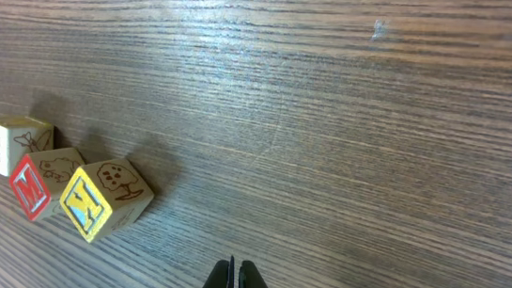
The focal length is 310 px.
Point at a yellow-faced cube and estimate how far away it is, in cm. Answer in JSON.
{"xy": [105, 200], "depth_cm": 14.4}
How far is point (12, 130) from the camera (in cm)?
17.5
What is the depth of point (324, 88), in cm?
12.1
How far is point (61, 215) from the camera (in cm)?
21.1
